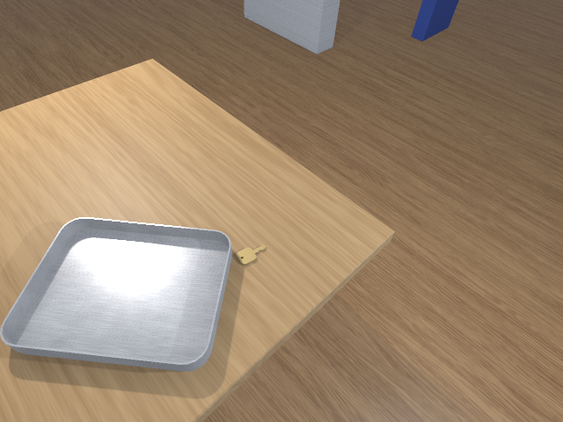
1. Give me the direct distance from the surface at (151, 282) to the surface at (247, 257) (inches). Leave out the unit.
5.3
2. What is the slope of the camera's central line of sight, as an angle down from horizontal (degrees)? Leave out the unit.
50
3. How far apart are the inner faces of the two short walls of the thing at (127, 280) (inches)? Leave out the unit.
9.5
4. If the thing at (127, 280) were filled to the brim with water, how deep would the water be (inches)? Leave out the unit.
0.9
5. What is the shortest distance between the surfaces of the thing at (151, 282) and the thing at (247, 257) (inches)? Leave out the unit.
0.3
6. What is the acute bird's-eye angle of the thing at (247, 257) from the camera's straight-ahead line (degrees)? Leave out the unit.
54
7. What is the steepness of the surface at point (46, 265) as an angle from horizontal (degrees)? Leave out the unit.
89
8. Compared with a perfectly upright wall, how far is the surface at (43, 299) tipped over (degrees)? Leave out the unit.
90
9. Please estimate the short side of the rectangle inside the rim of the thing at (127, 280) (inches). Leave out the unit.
7.3
